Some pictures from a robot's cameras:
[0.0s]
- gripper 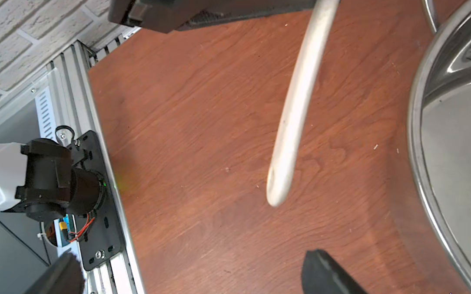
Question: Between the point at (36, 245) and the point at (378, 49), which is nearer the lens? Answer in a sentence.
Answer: Measured from the camera, the closer of the point at (378, 49) and the point at (36, 245) is the point at (378, 49).

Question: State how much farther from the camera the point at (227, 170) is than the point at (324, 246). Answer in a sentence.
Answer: Relative to the point at (324, 246), the point at (227, 170) is further back by 5.3 centimeters.

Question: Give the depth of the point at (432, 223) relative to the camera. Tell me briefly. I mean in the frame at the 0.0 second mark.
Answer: The point at (432, 223) sits 18.5 centimeters from the camera.

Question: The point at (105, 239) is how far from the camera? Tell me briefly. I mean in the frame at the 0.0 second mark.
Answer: The point at (105, 239) is at a depth of 42.6 centimeters.

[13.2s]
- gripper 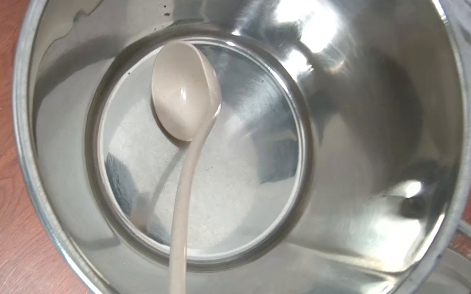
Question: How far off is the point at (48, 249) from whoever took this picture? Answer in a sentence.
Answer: In camera coordinates, the point at (48, 249) has a depth of 25.3 centimeters.

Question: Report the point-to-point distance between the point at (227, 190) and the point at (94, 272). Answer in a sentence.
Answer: The distance from the point at (227, 190) to the point at (94, 272) is 19.8 centimeters.

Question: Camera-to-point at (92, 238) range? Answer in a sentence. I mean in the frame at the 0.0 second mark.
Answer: The point at (92, 238) appears at a camera distance of 43.4 centimeters.

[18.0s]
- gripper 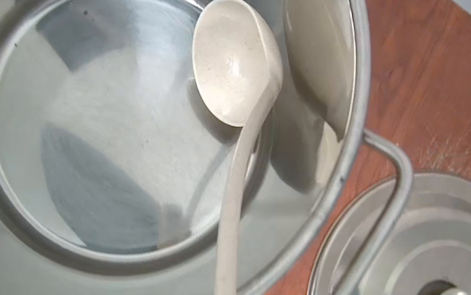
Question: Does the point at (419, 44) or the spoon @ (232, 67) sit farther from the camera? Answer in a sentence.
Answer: From the camera's viewpoint, the farther of the point at (419, 44) and the spoon @ (232, 67) is the point at (419, 44).

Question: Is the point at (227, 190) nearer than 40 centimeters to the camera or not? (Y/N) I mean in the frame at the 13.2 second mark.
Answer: Y.

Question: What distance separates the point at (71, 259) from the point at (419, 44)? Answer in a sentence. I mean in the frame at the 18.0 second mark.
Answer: From the point at (71, 259) to the point at (419, 44) it is 39.1 centimeters.

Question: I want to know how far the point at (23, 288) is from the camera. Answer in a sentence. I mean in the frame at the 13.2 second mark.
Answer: The image puts the point at (23, 288) at a depth of 24.0 centimeters.

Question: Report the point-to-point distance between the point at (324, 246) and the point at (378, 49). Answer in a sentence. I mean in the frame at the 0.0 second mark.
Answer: As the crow flies, the point at (324, 246) to the point at (378, 49) is 23.3 centimeters.

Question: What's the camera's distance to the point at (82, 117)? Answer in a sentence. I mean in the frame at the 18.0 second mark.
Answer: Measured from the camera, the point at (82, 117) is 30.9 centimeters away.

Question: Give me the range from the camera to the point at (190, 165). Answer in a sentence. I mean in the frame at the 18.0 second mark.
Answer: Looking through the camera, the point at (190, 165) is about 31.9 centimeters away.

